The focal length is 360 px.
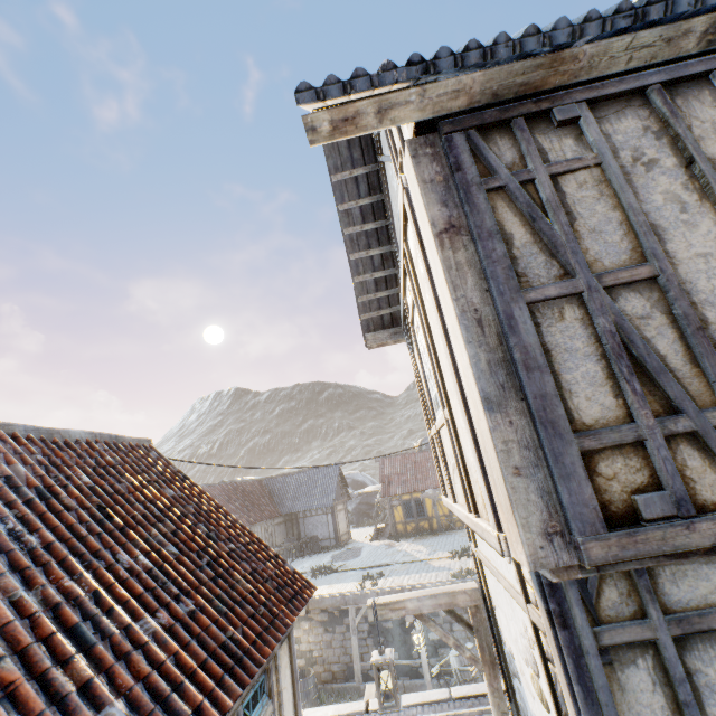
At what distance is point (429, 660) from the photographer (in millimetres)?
13664

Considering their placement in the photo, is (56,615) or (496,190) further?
(56,615)

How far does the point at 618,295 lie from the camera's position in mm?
2186

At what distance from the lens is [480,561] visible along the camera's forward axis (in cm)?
451

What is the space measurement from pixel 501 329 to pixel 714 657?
2261mm

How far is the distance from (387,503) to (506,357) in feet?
88.1

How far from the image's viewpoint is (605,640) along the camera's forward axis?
7.03ft

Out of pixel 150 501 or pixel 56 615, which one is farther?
pixel 150 501

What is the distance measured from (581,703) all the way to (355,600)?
1542 cm

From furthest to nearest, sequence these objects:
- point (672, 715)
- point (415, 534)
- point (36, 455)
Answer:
point (415, 534) > point (36, 455) > point (672, 715)

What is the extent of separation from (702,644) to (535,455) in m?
1.54

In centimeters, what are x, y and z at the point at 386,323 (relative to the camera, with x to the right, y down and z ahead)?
(55, -66, 690)

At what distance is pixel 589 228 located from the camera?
234cm

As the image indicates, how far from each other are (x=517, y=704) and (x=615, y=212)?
517 cm

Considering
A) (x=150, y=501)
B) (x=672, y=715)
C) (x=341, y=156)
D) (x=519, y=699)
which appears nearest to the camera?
(x=672, y=715)

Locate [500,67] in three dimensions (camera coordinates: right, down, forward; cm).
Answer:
(93, -188, 232)

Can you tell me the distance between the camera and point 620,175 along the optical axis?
2.38 metres

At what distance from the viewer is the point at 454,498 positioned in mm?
4184

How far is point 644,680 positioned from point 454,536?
23457mm

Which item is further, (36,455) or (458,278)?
(36,455)

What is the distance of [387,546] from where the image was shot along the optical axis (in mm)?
23766

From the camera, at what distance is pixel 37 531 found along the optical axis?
11.2 ft

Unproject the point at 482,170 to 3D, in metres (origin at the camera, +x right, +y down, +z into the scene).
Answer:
(0.90, -1.35, 2.57)
